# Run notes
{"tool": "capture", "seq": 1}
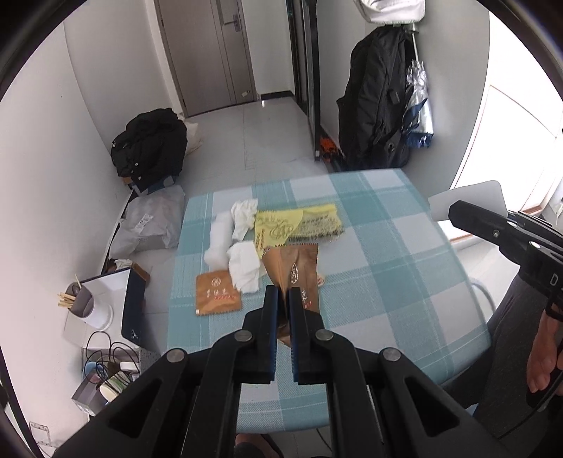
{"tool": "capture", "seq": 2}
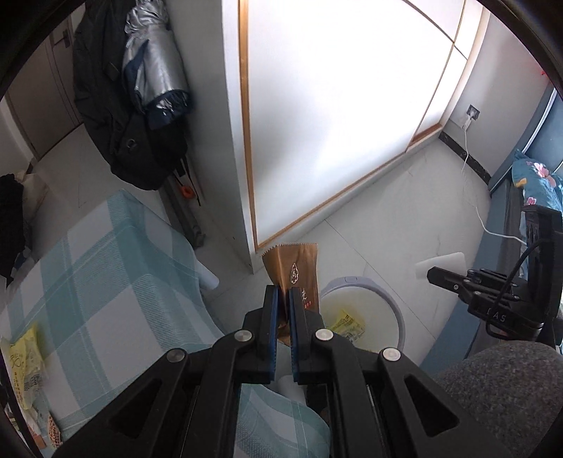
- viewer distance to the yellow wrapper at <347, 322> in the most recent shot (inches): 18.0
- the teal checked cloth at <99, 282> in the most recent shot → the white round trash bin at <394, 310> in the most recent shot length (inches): 18.2
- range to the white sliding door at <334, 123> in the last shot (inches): 12.9
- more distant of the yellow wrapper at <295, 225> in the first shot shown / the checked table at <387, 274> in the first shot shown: yellow wrapper
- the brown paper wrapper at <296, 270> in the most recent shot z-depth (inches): 5.0
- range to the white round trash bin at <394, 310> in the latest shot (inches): 14.4
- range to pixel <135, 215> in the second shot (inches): 8.2
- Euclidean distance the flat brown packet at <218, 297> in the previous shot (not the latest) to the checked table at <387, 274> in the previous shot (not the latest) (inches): 8.9
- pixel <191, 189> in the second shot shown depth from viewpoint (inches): 27.8
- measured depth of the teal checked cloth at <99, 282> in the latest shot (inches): 6.1
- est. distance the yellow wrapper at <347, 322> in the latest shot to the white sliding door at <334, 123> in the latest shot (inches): 16.3
